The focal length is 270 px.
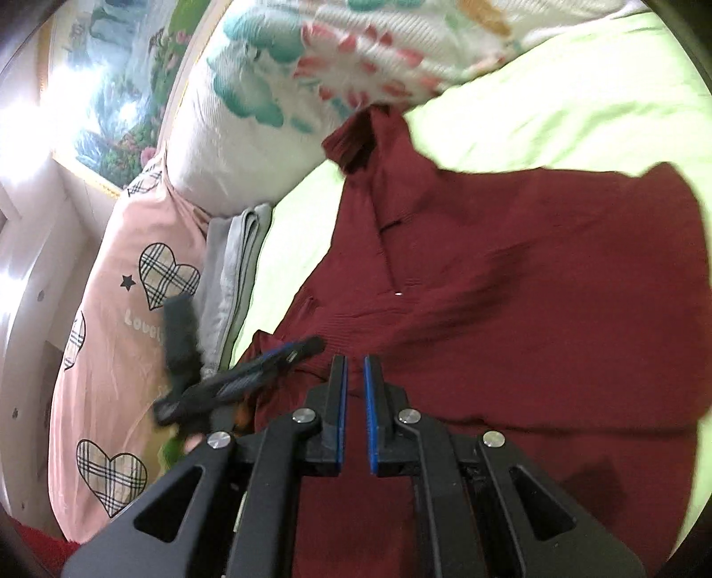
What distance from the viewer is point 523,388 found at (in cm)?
16.1

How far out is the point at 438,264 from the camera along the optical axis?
263 millimetres

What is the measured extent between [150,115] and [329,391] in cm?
112.7

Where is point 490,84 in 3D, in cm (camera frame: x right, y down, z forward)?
(21.3, -33.2, 29.6)

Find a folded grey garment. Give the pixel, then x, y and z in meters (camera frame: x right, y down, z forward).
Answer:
[236,266], at (-0.274, -0.067, 0.596)

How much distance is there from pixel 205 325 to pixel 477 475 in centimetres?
68.3

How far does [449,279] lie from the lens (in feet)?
0.798

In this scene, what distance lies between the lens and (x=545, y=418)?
0.450 ft

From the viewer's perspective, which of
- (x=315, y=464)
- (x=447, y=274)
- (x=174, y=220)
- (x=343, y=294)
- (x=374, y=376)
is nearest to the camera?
(x=315, y=464)

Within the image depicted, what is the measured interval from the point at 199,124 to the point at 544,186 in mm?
643

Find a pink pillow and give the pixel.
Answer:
(111,333)

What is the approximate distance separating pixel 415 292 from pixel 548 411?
0.165 meters

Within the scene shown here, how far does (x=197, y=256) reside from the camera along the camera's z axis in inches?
26.47

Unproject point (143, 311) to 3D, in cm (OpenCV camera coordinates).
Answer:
(-52.1, 3.8, 53.6)

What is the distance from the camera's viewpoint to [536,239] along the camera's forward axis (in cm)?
19.1

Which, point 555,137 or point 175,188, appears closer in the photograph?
point 555,137

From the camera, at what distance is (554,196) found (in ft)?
0.609

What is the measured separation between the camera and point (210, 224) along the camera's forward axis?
67.9 cm

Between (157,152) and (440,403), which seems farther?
(157,152)
